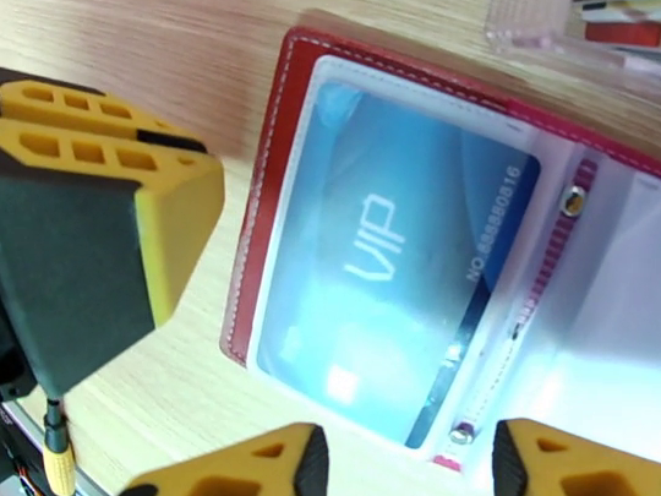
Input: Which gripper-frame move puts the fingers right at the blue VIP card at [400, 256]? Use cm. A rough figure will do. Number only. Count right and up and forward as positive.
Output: 0, 2, 4
